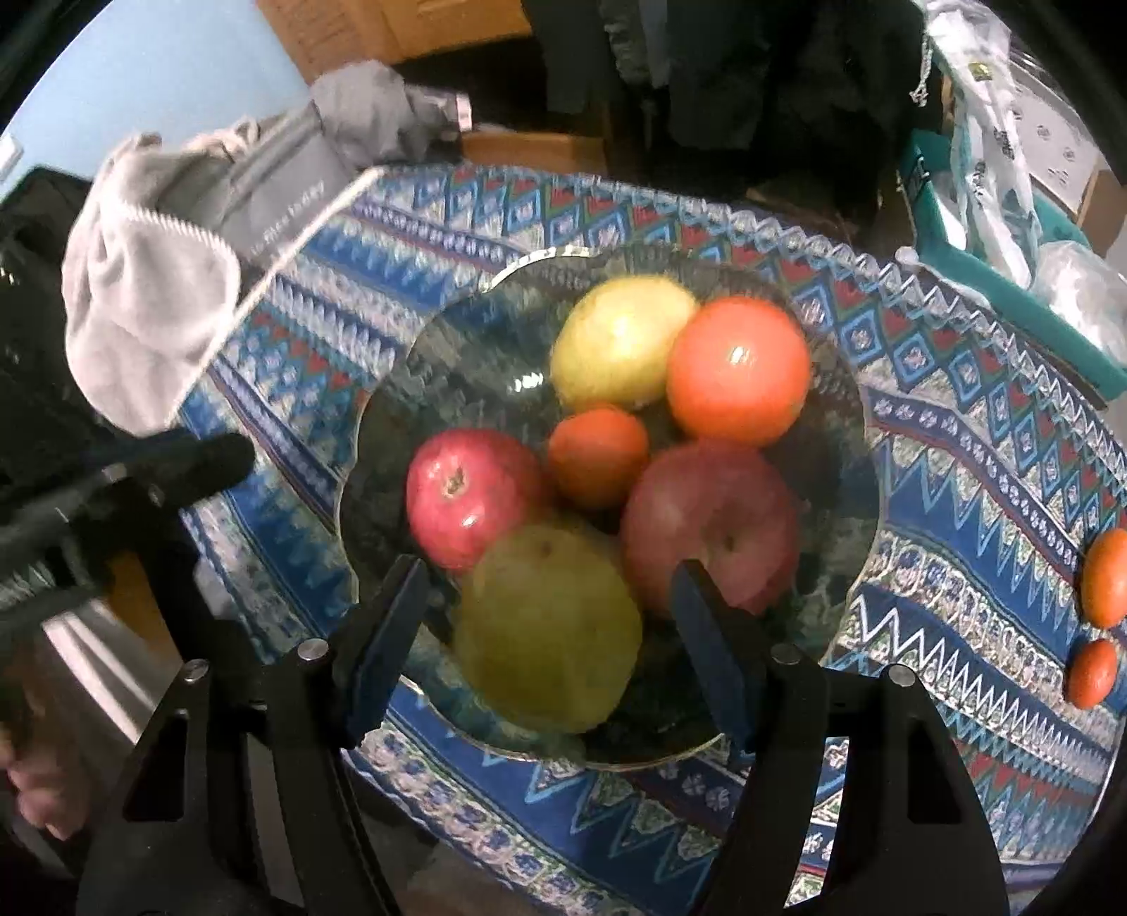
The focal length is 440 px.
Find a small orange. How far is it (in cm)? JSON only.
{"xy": [600, 449], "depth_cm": 18.0}
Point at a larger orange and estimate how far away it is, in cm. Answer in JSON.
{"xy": [737, 380], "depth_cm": 15.2}
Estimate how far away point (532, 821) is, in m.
0.14
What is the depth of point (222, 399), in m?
0.32
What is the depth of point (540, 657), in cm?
11.8
